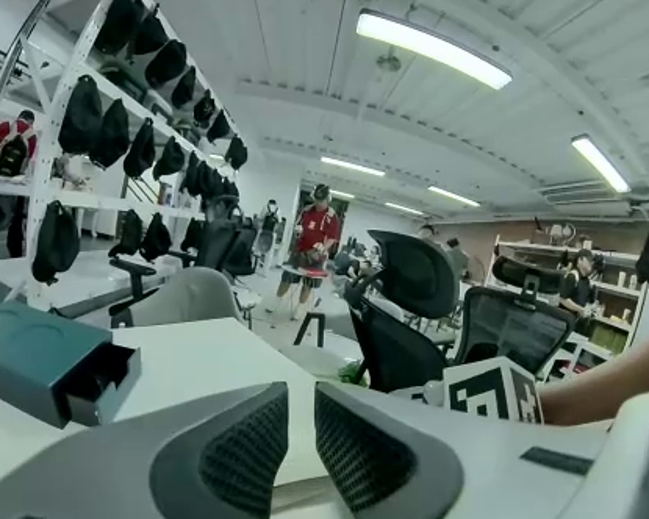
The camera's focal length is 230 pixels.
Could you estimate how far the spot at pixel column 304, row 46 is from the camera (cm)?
around 192.0 cm
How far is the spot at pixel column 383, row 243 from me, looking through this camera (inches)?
around 22.6 in
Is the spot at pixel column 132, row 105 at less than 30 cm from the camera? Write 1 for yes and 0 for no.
0
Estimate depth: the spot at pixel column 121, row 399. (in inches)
around 8.7 in
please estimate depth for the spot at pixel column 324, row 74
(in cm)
around 233.9 cm
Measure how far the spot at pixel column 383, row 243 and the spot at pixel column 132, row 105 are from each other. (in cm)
around 110.9 cm
